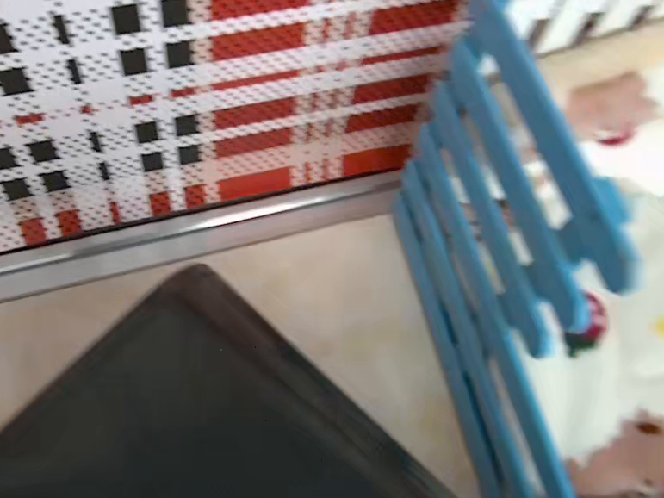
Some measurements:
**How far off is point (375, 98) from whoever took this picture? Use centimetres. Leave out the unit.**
49.5

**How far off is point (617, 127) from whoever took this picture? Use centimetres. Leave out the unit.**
35.6

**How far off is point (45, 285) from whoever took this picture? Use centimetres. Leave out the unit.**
44.3

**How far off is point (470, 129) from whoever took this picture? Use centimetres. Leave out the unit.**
36.9

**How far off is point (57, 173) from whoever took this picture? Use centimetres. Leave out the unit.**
43.5

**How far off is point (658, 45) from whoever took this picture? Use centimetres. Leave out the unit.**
34.4

